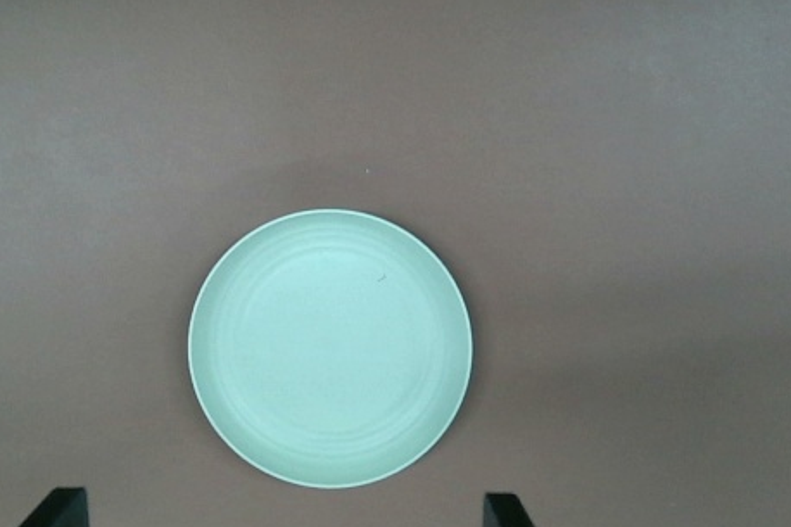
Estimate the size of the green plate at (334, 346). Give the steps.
Physical size ≈ 23.0 cm
Edge pixels: (189, 348), (470, 348)
Apparent size = 470 − 189 = 281 px
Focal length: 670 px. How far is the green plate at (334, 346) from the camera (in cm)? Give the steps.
Distance = focal length × physical size / apparent size = 670 × 23.0 / 281 = 54.8 cm
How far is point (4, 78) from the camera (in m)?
0.55
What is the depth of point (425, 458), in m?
0.57
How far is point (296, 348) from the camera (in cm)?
55.7
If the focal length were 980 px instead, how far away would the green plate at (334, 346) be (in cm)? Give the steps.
Distance = focal length × physical size / apparent size = 980 × 23.0 / 281 = 80.2 cm
